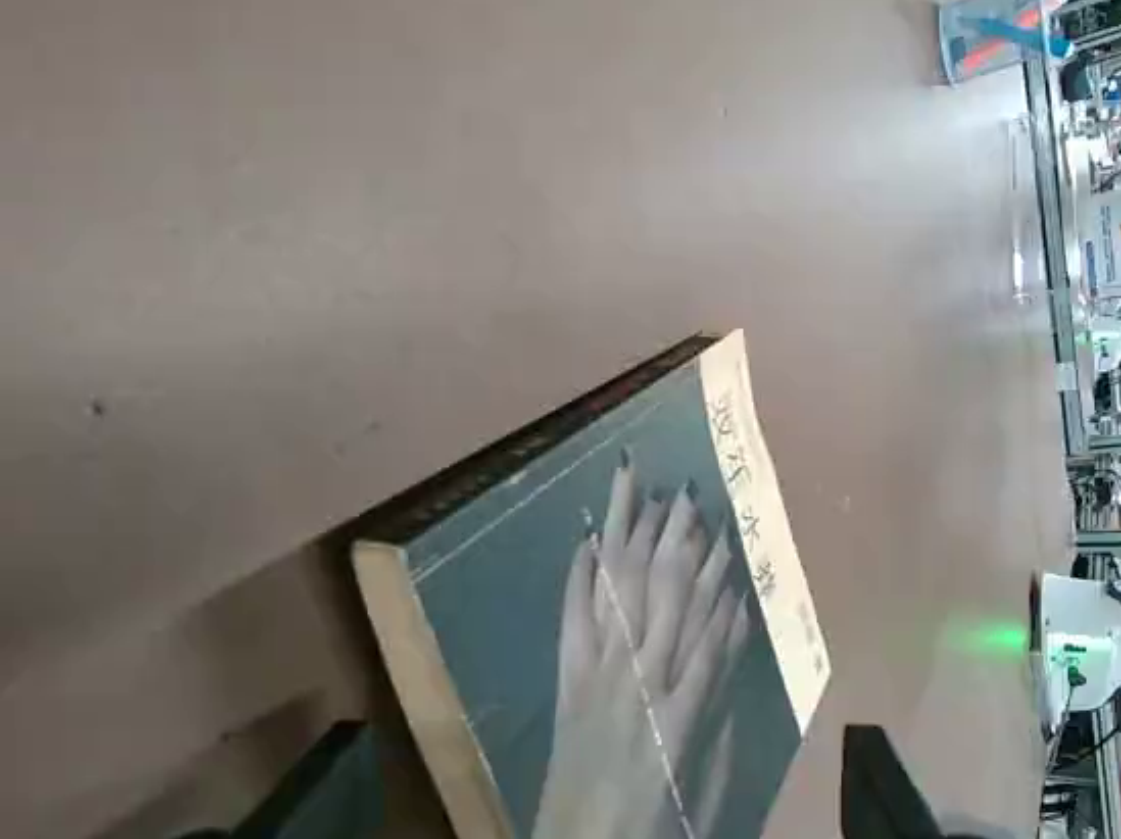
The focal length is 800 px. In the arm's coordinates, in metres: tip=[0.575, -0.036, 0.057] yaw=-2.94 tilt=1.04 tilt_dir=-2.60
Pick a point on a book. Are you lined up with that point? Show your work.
Book: at (631, 650)
Going straight down, the gripper lands at: (516, 725)
Error right in the image ~ 0.051 m
Error up in the image ~ 0.014 m
Image right, in the arm's axes = (cos(yaw), sin(yaw)) = (cos(-2.94), sin(-2.94)) = (-0.980, -0.200)
Image up, in the arm's axes = (-sin(yaw), cos(yaw)) = (0.200, -0.980)
Move = error right * image right + error up * image up = 0.051 * (-0.980, -0.200) + 0.014 * (0.200, -0.980) = (-0.047, -0.024) m
Target = tip + move = (0.575, -0.036) + (-0.047, -0.024) = (0.528, -0.060) m
Length of the move = sqrt((-0.047)**2 + (-0.024)**2) = 0.053 m
Lined up (within 0.02 m)? 0.053 >= 0.02, so no
